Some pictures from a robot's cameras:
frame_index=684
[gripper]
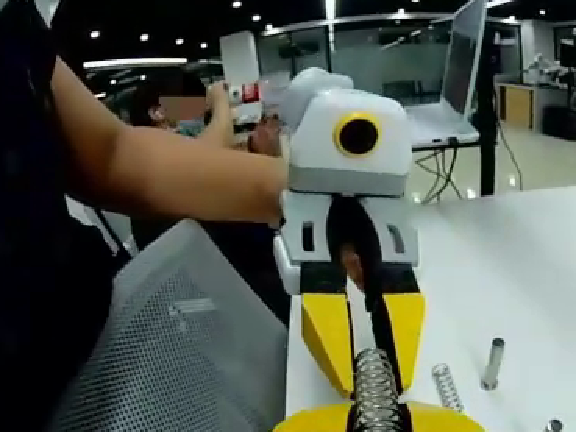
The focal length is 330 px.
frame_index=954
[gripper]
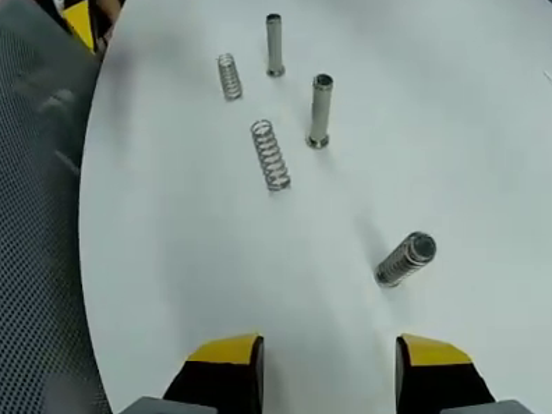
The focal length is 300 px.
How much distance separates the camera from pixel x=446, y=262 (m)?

0.163

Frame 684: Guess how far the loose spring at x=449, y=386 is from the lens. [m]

0.240

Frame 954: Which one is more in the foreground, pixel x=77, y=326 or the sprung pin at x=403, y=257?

sprung pin at x=403, y=257

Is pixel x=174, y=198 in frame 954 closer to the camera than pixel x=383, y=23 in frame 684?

yes

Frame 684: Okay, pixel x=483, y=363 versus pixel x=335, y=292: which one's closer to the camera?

pixel x=335, y=292

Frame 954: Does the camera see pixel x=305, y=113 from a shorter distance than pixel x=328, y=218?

no

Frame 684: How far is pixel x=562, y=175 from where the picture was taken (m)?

2.396

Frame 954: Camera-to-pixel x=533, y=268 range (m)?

0.152

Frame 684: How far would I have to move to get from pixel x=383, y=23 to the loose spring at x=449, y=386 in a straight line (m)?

5.993

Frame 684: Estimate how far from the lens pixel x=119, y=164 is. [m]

0.320

